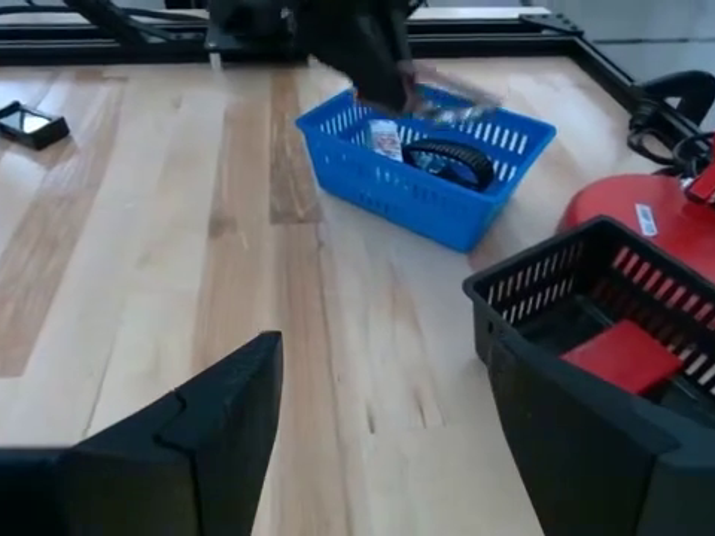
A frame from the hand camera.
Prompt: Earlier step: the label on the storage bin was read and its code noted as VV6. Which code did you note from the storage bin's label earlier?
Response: The code was VV6.

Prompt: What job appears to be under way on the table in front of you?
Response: It looks like items are being moved into or out of the baskets.

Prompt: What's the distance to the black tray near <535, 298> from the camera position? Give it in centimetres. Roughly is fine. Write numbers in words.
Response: twenty-eight centimetres

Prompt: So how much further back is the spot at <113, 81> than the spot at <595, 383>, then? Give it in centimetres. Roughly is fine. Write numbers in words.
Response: forty-two centimetres

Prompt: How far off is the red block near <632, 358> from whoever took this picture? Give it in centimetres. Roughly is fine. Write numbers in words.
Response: twenty-five centimetres

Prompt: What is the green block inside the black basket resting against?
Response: The block in the black basket is red, not green.

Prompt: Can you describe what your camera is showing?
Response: A wooden tabletop with a blue basket and a black basket holding items, a blurry dark gripper-like shape over the blue one, and my own dark gripper fingers in the foreground.

